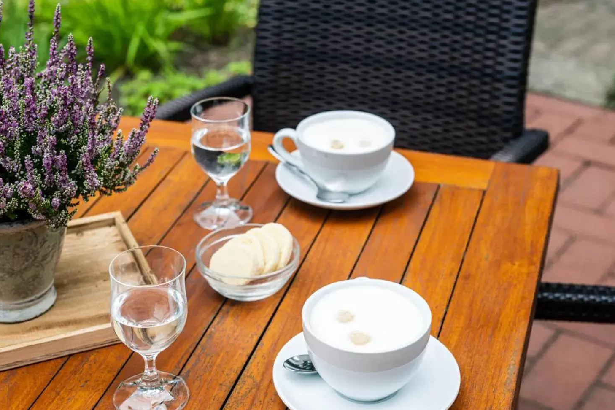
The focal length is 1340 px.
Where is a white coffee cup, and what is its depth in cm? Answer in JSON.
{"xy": [366, 363], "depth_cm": 111.5}
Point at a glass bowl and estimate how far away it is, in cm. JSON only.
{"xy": [252, 283], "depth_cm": 129.3}
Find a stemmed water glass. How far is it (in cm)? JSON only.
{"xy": [148, 327], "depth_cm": 114.0}
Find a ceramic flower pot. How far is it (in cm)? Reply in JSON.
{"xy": [12, 267], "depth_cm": 123.1}
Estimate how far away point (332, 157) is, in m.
1.43
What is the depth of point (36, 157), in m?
1.18
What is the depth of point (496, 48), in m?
1.79
